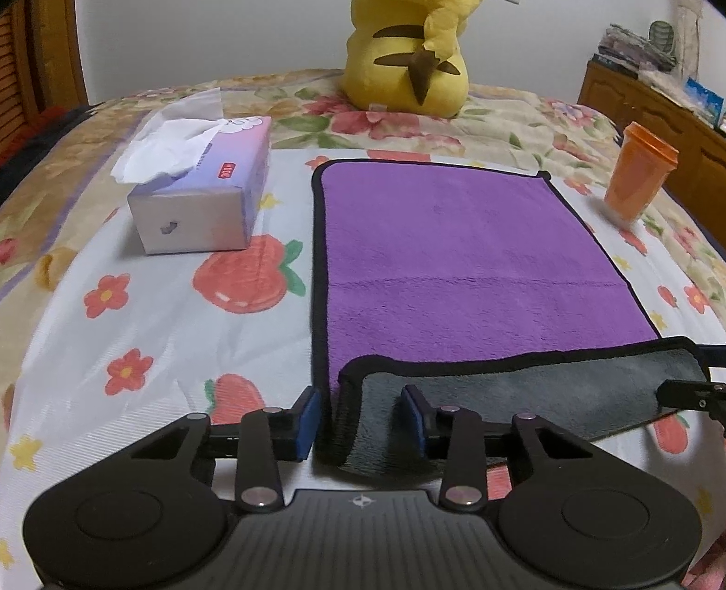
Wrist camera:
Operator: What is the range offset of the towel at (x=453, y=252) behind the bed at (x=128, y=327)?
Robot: approximately 7.3 centimetres
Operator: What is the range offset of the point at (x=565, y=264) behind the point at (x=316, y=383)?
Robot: approximately 9.8 centimetres
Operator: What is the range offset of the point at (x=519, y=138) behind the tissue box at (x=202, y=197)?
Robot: approximately 35.5 centimetres
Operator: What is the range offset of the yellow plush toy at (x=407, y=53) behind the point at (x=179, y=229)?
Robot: approximately 24.9 centimetres
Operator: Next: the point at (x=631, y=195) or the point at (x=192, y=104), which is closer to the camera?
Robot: the point at (x=192, y=104)
